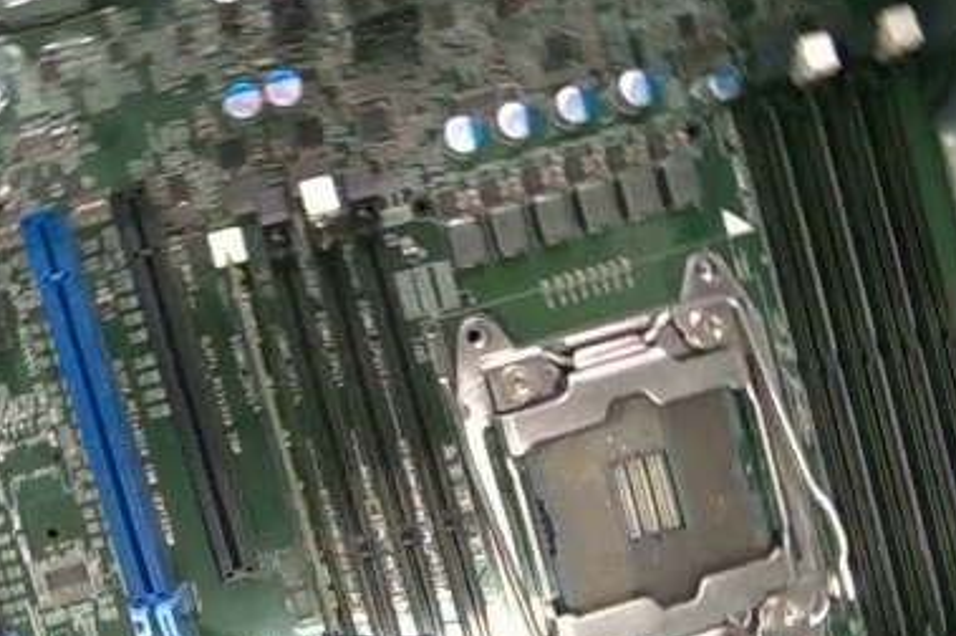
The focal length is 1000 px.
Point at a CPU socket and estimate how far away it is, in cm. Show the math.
Pixel: (654, 500)
Edge pixels: (492, 538), (797, 442)
Size in the image = sqrt((797 - 492)**2 + (538 - 442)**2) = 320 px
True size ~ 7.9 cm
Depth = focal length * true size / size in the image = 1000 * 7.9 / 320 = 24.7 cm
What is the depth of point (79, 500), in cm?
23.2
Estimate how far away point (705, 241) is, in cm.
23.6
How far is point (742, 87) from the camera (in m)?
0.230
